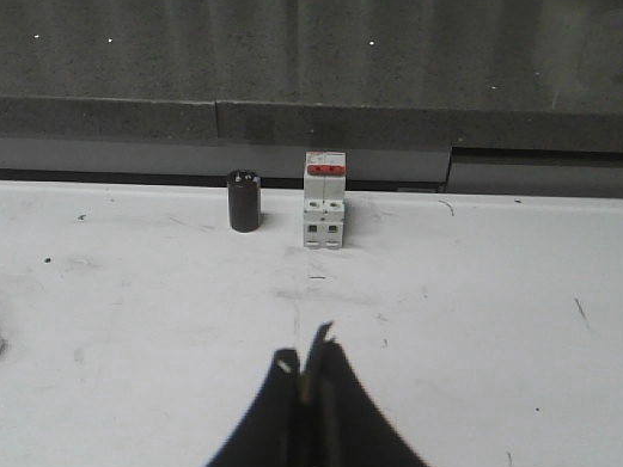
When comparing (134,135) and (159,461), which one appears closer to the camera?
(159,461)

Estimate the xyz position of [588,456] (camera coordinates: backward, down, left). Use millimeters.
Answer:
(-371, 138, -171)

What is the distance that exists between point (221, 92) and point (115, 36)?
20.4 centimetres

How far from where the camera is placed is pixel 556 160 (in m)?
0.586

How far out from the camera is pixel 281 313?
46.4cm

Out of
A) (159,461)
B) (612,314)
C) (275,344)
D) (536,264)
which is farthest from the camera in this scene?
(536,264)

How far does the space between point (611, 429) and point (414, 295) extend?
0.536 ft

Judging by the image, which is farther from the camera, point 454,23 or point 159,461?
point 454,23

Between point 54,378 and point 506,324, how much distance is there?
0.334 metres

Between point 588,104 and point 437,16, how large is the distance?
0.276m

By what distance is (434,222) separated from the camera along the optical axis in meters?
0.564

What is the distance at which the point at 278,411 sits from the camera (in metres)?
0.087

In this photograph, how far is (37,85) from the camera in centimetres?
56.7

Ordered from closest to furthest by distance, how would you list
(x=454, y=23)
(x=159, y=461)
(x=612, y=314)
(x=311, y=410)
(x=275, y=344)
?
(x=311, y=410), (x=159, y=461), (x=275, y=344), (x=612, y=314), (x=454, y=23)

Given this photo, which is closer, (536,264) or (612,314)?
(612,314)

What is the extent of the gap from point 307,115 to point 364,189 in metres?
0.109

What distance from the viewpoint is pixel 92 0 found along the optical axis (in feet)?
2.564

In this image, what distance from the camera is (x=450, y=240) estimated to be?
54.1 centimetres

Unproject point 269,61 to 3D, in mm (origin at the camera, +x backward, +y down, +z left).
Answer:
(-626, -183, 45)

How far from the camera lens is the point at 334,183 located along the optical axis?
0.501 meters

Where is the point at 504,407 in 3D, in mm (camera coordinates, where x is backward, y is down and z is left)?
(-398, 116, -128)

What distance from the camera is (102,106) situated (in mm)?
550

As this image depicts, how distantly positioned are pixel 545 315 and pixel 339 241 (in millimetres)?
177
